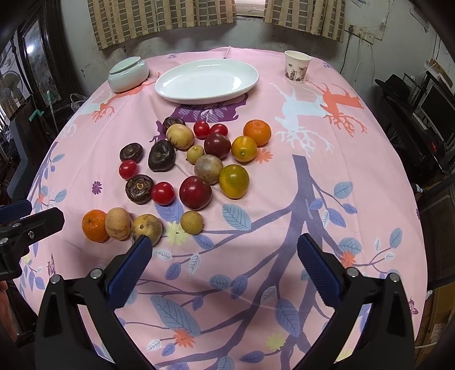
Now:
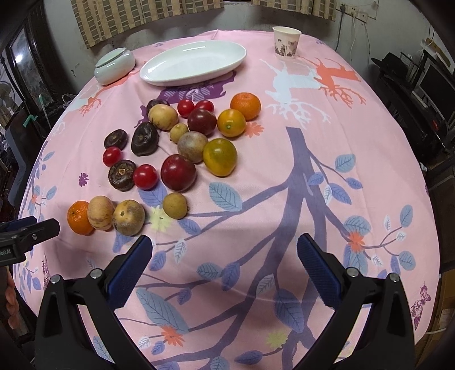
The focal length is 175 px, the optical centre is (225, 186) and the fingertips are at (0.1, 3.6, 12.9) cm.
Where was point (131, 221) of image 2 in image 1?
[150, 234]
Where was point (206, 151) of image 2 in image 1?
[222, 176]
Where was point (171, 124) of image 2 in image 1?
[188, 144]
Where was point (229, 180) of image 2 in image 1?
[241, 203]
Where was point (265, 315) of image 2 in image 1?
[267, 321]
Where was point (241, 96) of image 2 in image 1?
[254, 123]
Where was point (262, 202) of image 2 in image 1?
[268, 223]
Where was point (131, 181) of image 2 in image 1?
[148, 196]
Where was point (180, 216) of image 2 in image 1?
[196, 232]
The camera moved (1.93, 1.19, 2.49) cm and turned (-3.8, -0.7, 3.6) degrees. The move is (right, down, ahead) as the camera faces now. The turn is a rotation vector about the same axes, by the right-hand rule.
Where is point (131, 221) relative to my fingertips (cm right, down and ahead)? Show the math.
Match in image 1: (150, 234)
Lens distortion: too large to triangulate
Depth by eye ≈ 16.5 cm
Right of the camera ≈ -10.0 cm
Down from the camera ≈ 3.8 cm
Offset = (right, down, depth) − fingertips = (-10.0, 3.8, 16.5) − (0.1, 3.6, 12.9) = (-10.1, 0.2, 3.6) cm
If I closed now, would that point be between the fingertips? no
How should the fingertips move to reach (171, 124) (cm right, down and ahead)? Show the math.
Match in image 1: (188, 144)
Lens distortion: too large to triangulate
Depth by eye ≈ 23.5 cm
Right of the camera ≈ -7.8 cm
Down from the camera ≈ -8.9 cm
Offset = (right, down, depth) − fingertips = (-7.8, -8.9, 23.5) − (0.1, 3.6, 12.9) = (-7.9, -12.5, 10.6) cm
If I closed now, would that point be between the fingertips? no
